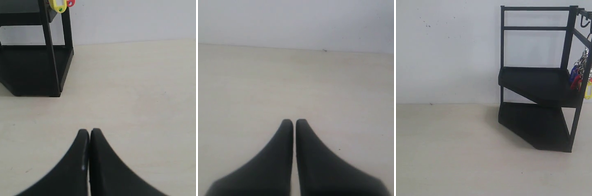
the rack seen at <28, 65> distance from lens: 0.534 m
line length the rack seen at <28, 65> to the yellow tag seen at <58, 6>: 0.226 m
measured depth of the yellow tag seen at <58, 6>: 0.357 m
